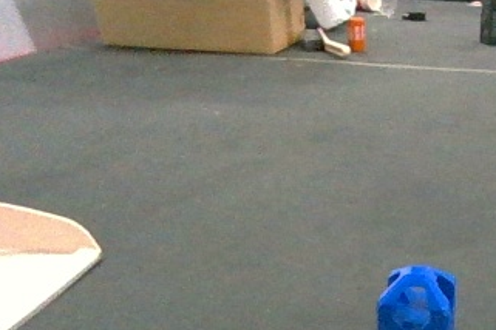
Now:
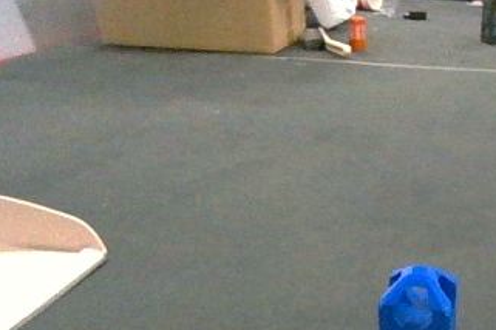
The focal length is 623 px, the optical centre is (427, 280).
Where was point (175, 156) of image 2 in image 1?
[174, 157]
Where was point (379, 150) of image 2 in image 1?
[378, 150]
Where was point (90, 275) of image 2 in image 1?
[85, 276]
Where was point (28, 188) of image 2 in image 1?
[27, 189]
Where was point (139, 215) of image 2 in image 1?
[138, 215]
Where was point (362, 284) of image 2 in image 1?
[360, 284]
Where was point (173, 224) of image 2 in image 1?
[172, 225]
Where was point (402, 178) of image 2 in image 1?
[401, 178]
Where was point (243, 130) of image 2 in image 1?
[242, 131]
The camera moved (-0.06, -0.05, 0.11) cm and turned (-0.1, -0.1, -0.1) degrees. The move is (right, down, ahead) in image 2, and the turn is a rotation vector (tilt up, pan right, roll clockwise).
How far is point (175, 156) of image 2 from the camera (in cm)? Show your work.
Same point in image 1: (174, 157)
Lens distortion: small
Corrected for the turn = (174, 157) rotated by (0.1, 0.1, 0.1) degrees = (175, 156)
Shift in x = 175 - 175 = 0 px, too small to triangulate
Depth by eye ≈ 86.9 cm
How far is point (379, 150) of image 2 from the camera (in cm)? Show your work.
Same point in image 1: (378, 150)
Lens distortion: small
Corrected for the turn = (378, 150) rotated by (0.1, 0.1, 0.1) degrees = (379, 149)
Shift in y = 149 - 150 = -1 px, too small to triangulate
Depth by eye ≈ 91.4 cm
